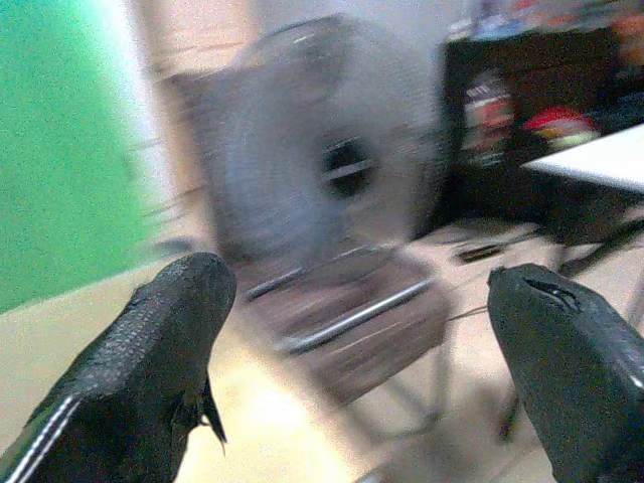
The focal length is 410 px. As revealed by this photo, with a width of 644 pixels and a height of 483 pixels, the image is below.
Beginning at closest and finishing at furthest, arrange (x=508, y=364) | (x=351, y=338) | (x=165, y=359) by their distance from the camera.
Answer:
1. (x=165, y=359)
2. (x=508, y=364)
3. (x=351, y=338)

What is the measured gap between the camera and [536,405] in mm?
81

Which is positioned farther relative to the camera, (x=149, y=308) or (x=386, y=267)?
(x=386, y=267)

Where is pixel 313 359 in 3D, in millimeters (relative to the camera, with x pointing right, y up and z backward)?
(-18, -195, -680)

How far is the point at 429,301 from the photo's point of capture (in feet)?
2.73

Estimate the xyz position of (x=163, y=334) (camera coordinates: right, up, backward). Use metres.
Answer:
(-0.026, -0.015, -0.066)

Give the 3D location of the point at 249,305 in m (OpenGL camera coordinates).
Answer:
(-0.152, -0.129, -0.830)

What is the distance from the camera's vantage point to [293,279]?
87.0 centimetres

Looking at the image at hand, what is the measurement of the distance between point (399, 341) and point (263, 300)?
0.930 feet

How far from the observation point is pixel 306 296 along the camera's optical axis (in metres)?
0.83

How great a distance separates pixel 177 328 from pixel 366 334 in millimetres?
703

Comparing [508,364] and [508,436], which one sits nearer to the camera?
[508,364]

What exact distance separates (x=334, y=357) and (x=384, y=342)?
123mm

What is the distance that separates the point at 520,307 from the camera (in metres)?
0.09

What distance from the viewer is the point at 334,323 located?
74.4 cm

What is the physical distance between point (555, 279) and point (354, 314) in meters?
0.69

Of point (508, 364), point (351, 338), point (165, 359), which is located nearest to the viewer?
point (165, 359)

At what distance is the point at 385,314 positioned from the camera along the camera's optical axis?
2.617ft

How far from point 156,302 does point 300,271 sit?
2.667 feet

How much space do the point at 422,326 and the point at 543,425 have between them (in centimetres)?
76.7

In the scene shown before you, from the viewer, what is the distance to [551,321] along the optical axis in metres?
0.07

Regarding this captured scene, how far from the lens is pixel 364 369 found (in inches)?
29.75

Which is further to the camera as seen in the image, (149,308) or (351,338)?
(351,338)
